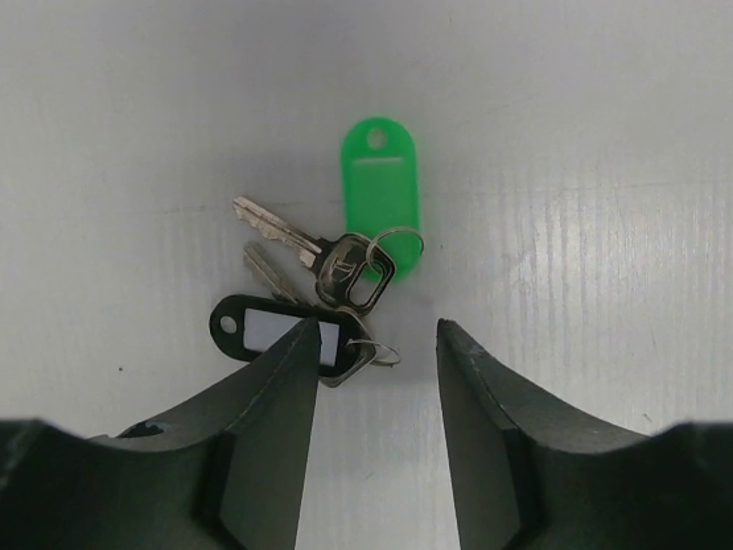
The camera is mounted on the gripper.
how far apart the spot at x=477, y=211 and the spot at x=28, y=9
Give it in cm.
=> They're about 15 centimeters apart.
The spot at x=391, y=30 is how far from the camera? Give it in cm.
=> I'd say 15 centimeters.
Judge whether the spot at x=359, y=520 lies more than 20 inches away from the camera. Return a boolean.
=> false
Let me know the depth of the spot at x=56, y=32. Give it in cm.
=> It's about 15 centimeters away.
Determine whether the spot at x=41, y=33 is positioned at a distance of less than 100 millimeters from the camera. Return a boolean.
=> false
